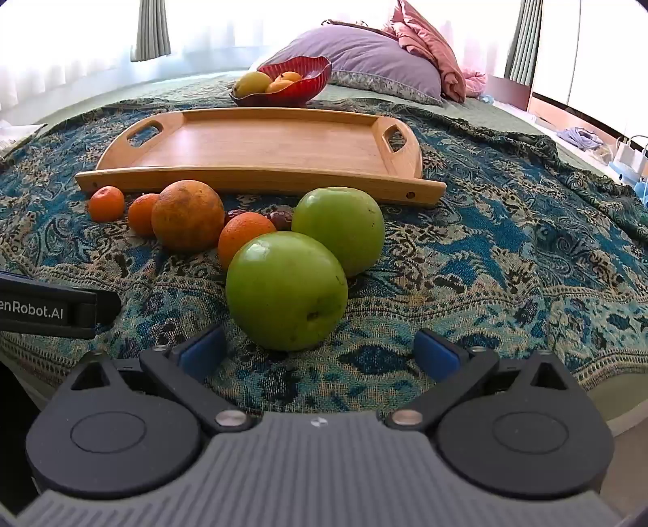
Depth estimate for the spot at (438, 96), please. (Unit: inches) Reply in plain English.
About 31.5 inches.
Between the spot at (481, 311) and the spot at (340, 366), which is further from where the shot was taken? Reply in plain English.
The farther one is the spot at (481, 311).
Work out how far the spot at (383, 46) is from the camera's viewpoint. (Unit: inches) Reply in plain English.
Somewhere near 33.5 inches.
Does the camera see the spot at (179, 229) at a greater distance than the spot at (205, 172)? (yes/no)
no
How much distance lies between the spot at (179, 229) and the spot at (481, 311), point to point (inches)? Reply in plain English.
Around 7.5 inches, point to point.
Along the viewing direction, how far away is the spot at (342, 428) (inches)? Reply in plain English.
2.1 inches.
